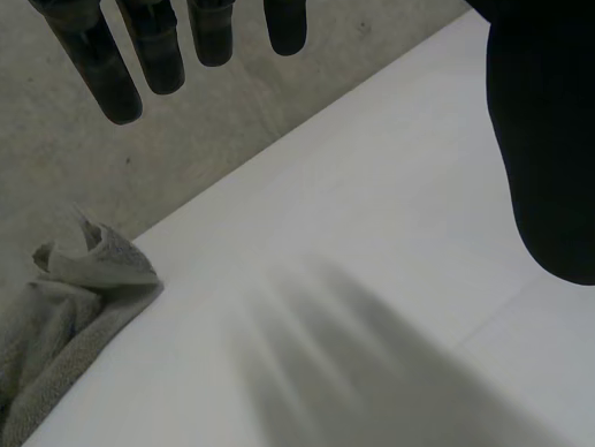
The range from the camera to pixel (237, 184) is 623 mm.
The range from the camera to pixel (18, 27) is 566 mm.
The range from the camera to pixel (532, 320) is 198 mm.
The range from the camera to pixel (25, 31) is 570 mm.
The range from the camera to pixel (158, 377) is 317 mm.
